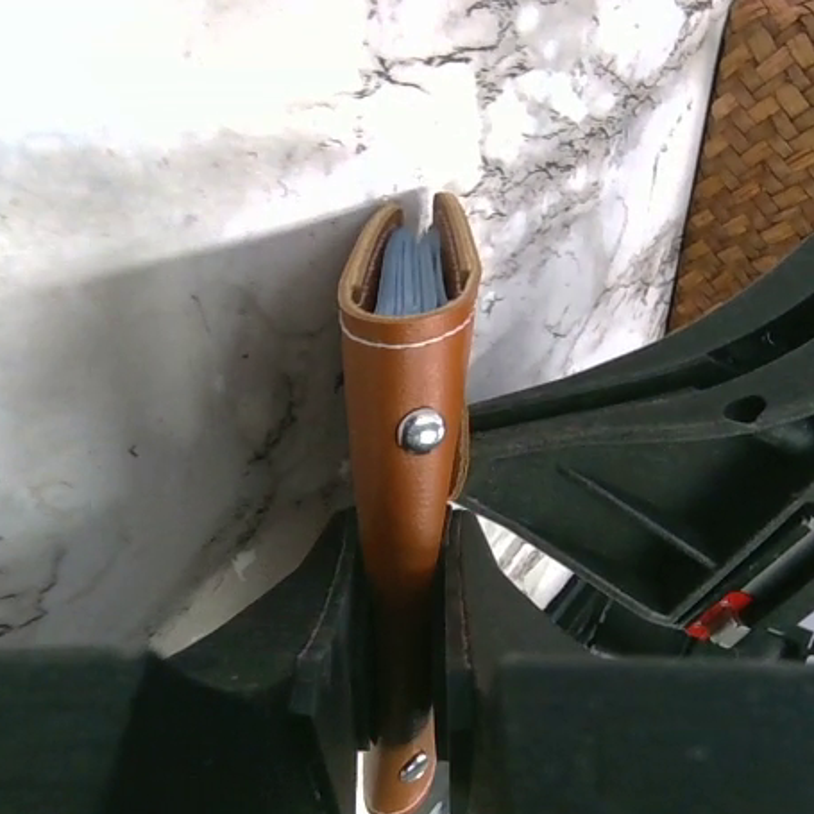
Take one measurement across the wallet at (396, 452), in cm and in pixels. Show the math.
True size ≈ 10.8 cm
Edge pixels: (369, 811), (413, 235)
Apparent size = √((413 - 369)² + (811 - 235)²) = 578 px
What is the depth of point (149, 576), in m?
0.13
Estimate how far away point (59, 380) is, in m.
0.10
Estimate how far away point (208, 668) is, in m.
0.07
